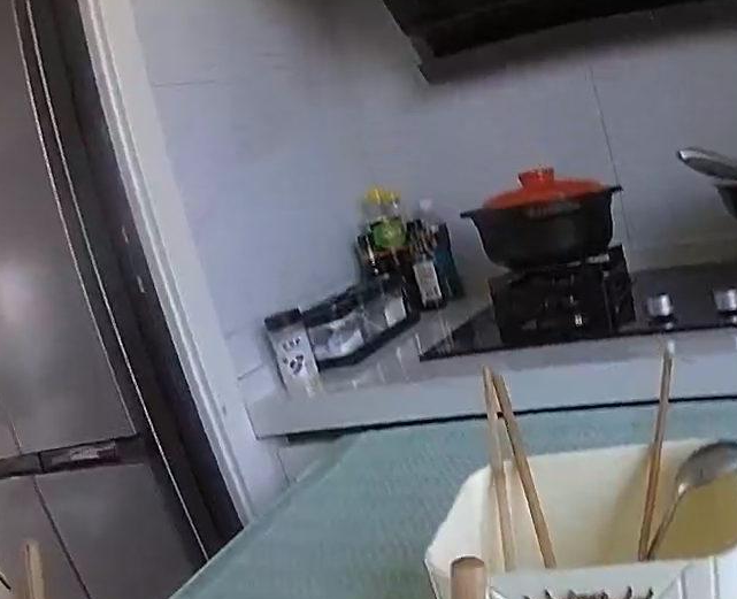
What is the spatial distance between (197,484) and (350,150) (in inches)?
28.37

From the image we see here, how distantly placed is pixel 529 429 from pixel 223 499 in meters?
0.486

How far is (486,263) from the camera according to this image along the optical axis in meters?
1.401

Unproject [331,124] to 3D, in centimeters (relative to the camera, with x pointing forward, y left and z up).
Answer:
(136.0, 7.7, 34.6)

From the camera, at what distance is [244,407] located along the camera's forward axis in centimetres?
101.6

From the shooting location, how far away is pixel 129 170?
92.4cm

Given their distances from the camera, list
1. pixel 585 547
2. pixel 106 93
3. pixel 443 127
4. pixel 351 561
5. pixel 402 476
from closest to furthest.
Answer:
pixel 585 547 → pixel 351 561 → pixel 402 476 → pixel 106 93 → pixel 443 127

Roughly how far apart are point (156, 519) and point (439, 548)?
2.933ft

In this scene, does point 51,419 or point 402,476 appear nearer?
point 402,476

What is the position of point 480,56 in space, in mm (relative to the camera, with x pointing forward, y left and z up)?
(1229, -184, 451)

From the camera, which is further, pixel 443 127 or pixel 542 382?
pixel 443 127

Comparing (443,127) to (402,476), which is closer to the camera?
(402,476)

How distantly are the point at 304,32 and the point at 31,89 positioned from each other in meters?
0.538

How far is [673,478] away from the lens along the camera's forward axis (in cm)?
35.8

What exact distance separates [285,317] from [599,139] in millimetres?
662

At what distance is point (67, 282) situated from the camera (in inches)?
41.77

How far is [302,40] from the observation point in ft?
4.332

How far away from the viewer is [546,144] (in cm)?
129.4

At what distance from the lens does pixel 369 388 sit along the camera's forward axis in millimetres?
922

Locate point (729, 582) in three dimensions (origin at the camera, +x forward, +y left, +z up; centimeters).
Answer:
(25.4, -15.4, -11.4)

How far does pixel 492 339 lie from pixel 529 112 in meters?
0.544

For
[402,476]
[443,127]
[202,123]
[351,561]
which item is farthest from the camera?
[443,127]

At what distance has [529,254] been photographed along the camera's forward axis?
1.024m
